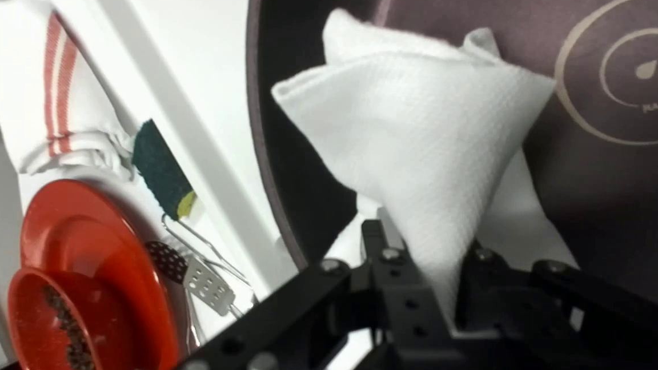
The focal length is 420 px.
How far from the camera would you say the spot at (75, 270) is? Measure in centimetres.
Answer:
43.0
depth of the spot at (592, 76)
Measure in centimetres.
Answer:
17.0
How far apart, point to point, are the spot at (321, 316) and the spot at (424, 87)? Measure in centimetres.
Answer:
7.2
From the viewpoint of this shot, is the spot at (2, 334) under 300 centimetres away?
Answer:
yes
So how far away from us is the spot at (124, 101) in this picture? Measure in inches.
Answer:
13.3
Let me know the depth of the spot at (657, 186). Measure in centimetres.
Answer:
16.4
